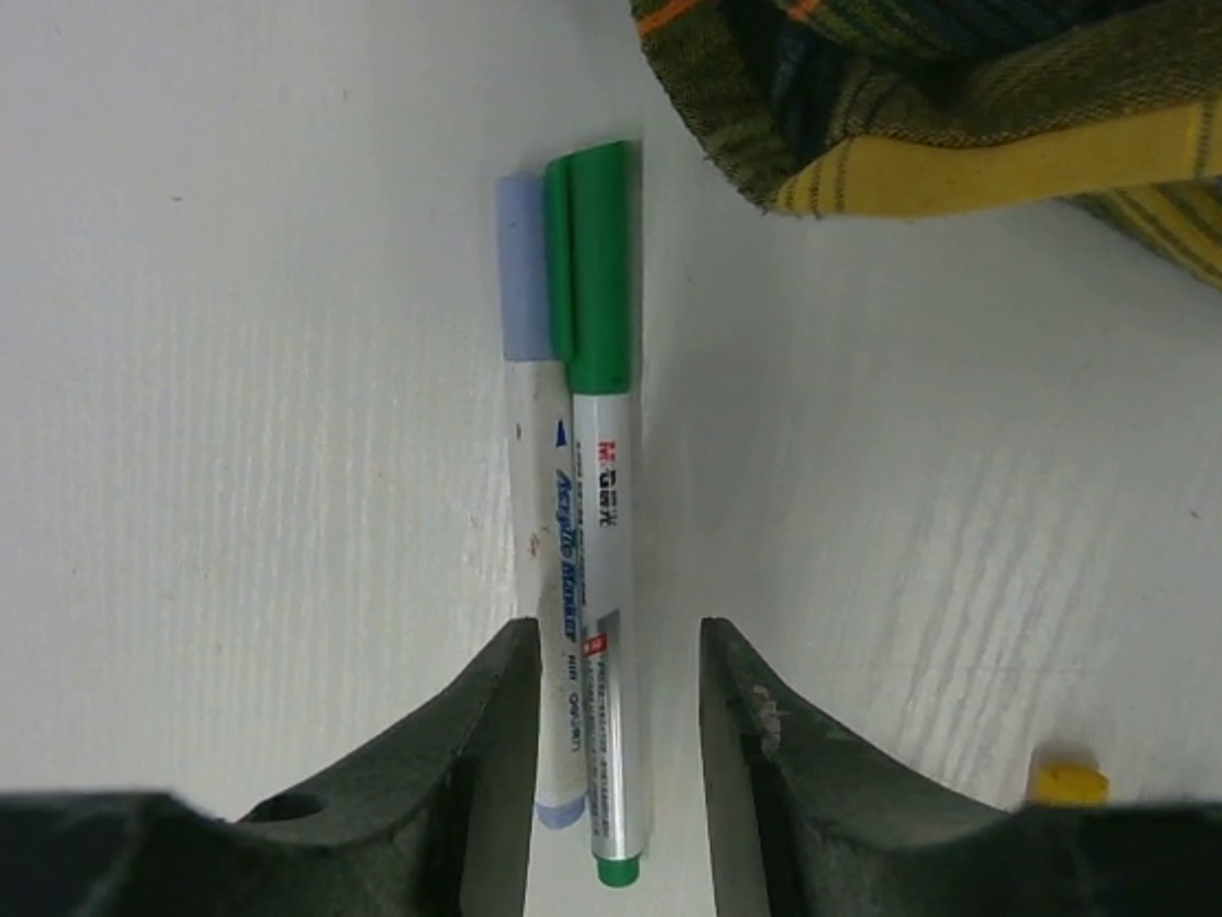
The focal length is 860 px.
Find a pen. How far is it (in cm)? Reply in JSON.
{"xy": [537, 394], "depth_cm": 14.8}
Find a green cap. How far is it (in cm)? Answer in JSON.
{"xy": [585, 185], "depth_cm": 13.8}
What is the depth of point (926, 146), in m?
0.096
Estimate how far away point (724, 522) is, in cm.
15.9
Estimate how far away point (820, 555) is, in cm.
15.8
